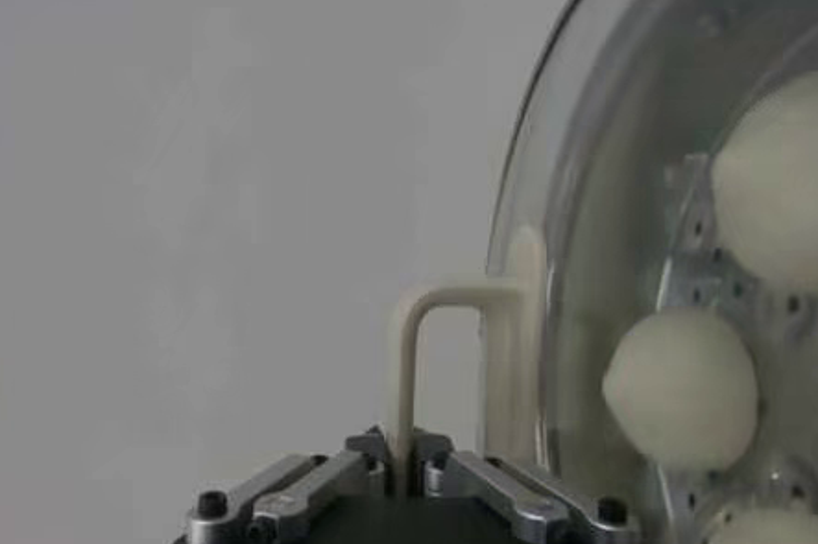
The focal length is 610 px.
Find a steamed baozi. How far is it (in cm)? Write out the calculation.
Pixel: (680, 390)
Edge pixels: (641, 320), (731, 464)
Size in the image = √((731 - 641)² + (464 - 320)²) = 170 px
Actual size ≈ 7.3 cm
Depth = focal length · actual size / size in the image = 610 · 7.3 / 170 = 26.2 cm
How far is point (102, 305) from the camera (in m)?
0.508
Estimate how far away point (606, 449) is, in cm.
31.2
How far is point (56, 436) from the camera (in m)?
0.512
